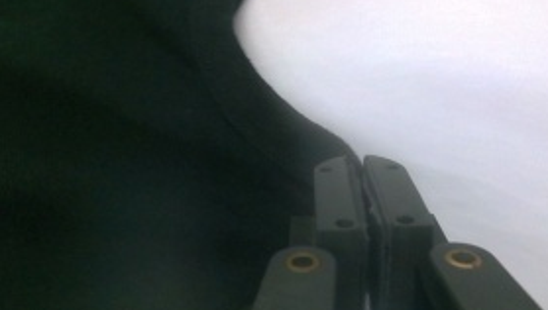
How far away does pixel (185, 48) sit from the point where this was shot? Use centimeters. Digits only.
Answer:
18.2
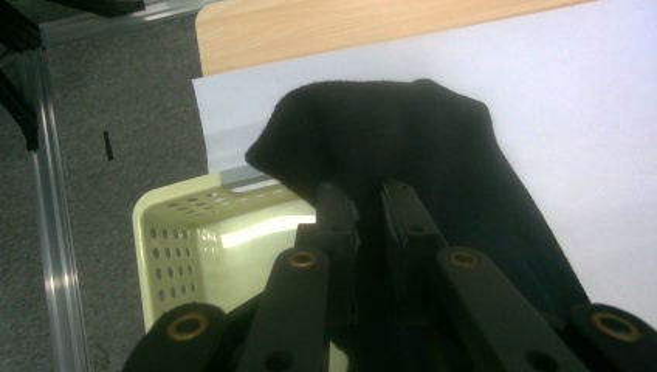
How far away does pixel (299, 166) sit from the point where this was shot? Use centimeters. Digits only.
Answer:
13.9
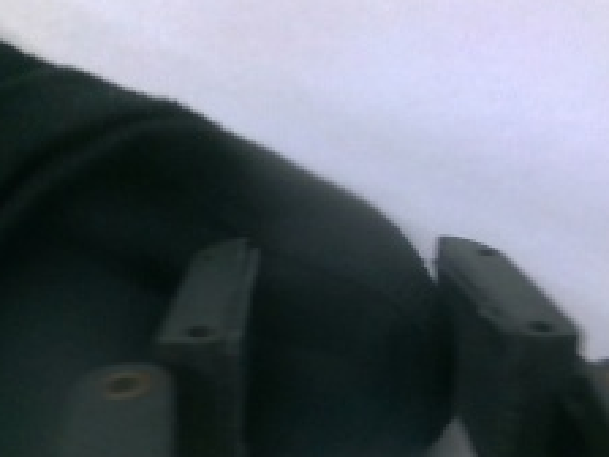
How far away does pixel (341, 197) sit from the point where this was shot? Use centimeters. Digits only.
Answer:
11.1
